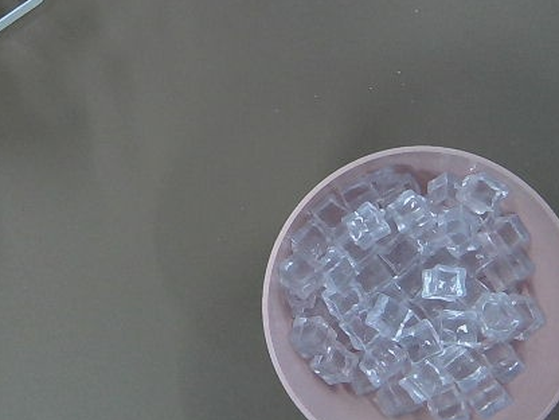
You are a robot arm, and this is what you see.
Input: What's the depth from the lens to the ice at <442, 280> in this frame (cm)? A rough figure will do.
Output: 42 cm
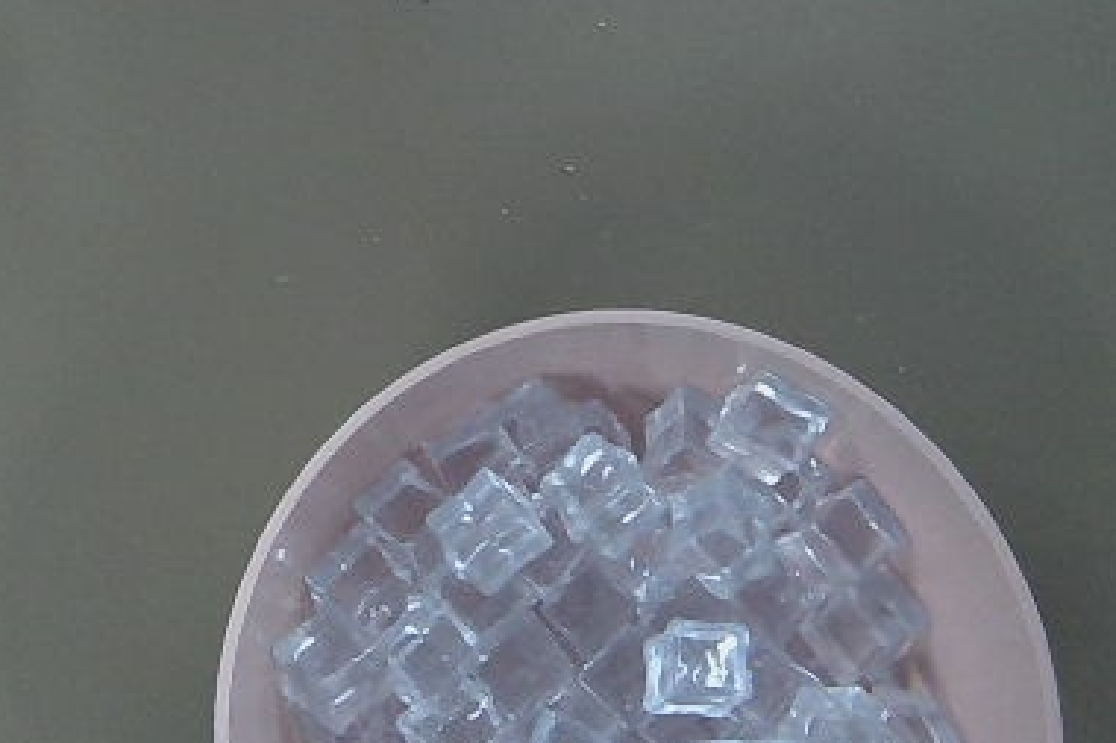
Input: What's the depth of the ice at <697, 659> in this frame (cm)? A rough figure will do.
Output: 36 cm
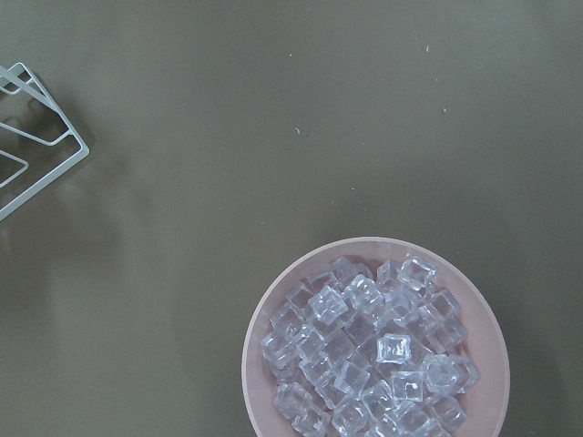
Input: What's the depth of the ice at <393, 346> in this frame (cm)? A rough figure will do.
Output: 35 cm
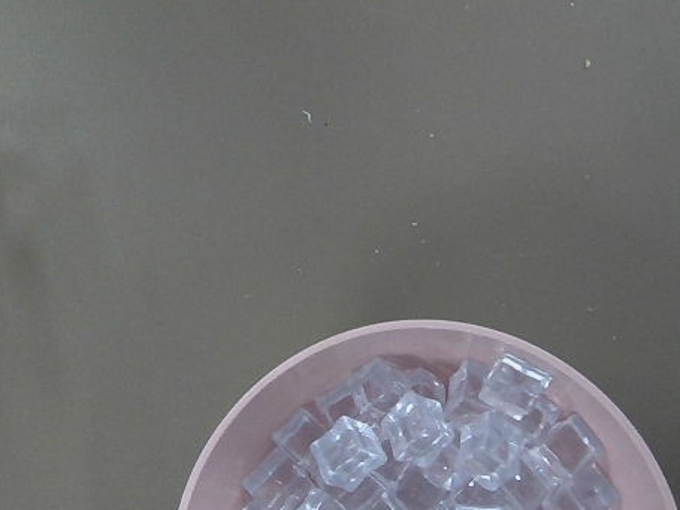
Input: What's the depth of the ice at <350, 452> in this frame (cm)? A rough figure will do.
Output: 30 cm
